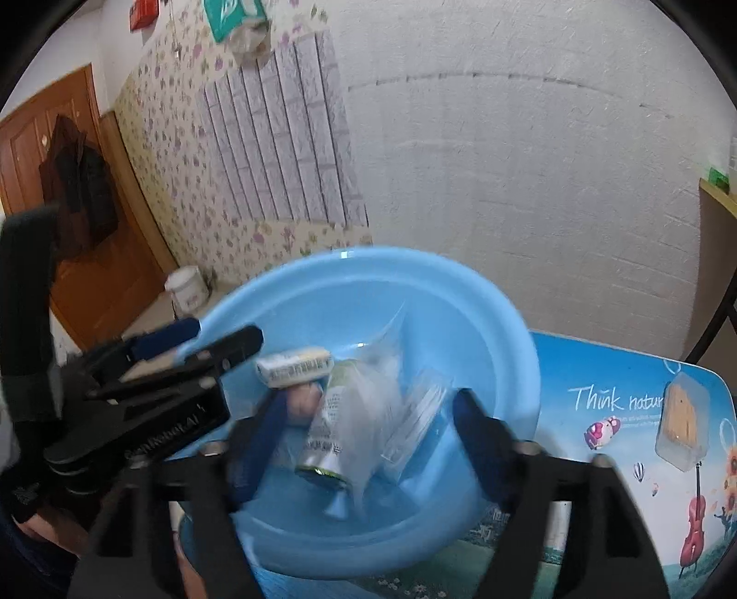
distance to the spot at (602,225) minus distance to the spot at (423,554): 38.2 centimeters
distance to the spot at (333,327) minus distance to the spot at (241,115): -40.3 centimeters
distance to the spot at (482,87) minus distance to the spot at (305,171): -35.3 centimeters
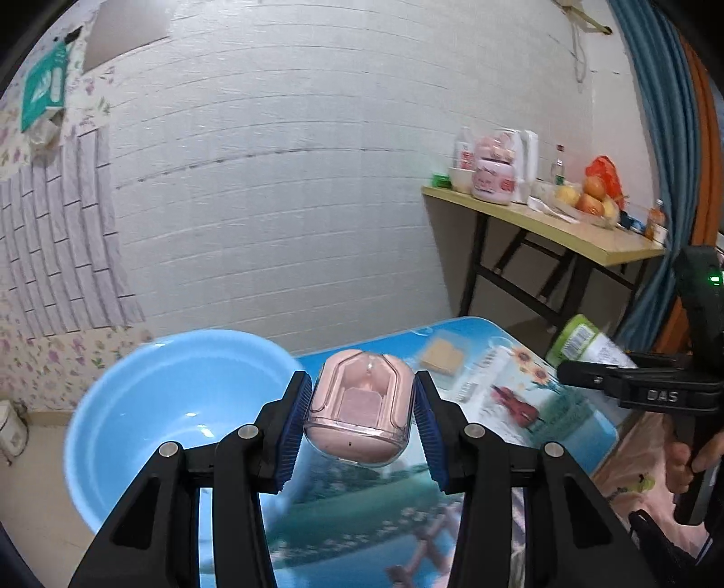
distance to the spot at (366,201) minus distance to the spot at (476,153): 15.6 centimeters
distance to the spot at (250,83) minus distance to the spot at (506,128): -28.4 centimeters
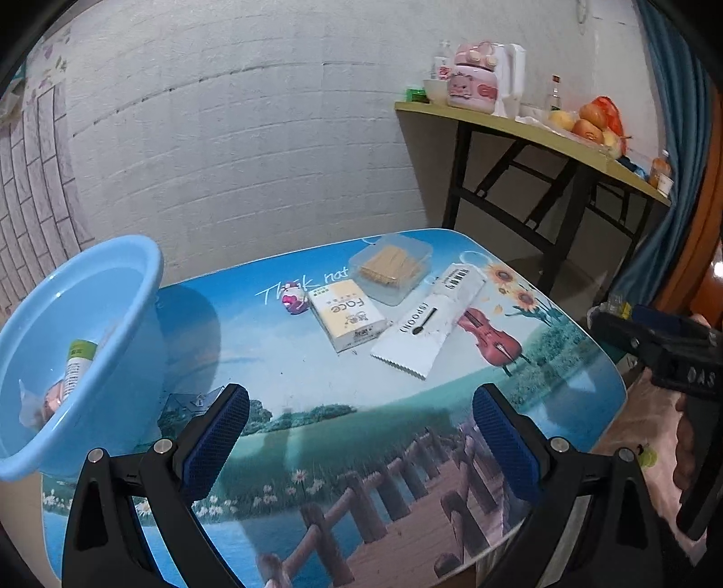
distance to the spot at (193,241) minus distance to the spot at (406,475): 50.8 centimeters
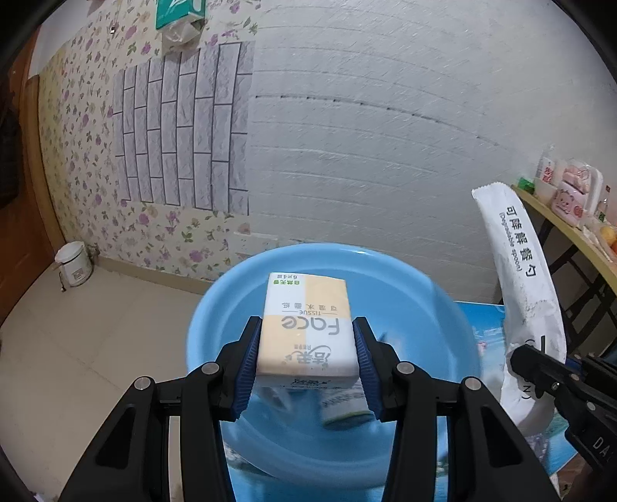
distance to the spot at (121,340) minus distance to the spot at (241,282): 58.4 centimeters
